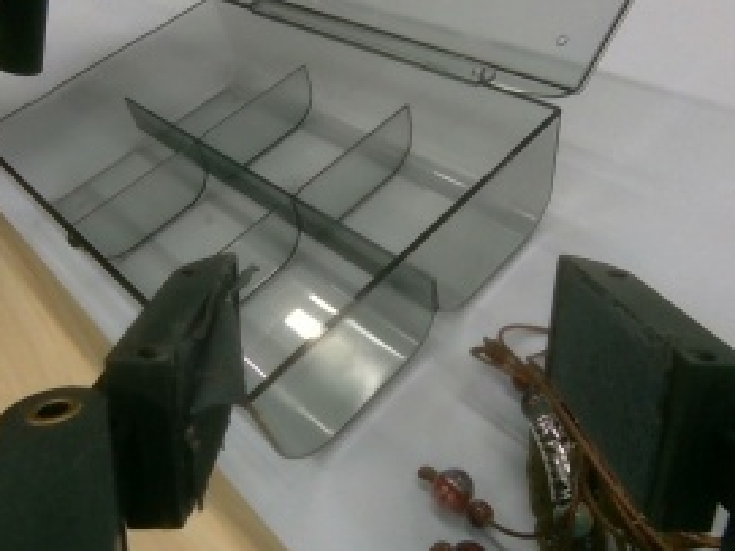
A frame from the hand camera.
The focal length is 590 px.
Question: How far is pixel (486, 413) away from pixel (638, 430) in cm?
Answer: 8.8 cm.

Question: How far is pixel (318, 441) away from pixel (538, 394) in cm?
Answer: 5.8 cm.

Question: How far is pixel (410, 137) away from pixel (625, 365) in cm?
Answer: 16.3 cm.

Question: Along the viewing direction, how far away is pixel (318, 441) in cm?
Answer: 15.9 cm.

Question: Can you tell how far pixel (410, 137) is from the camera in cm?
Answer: 22.8 cm.

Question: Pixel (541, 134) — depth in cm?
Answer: 16.7 cm.

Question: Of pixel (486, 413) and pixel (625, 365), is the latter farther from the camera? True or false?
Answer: False.

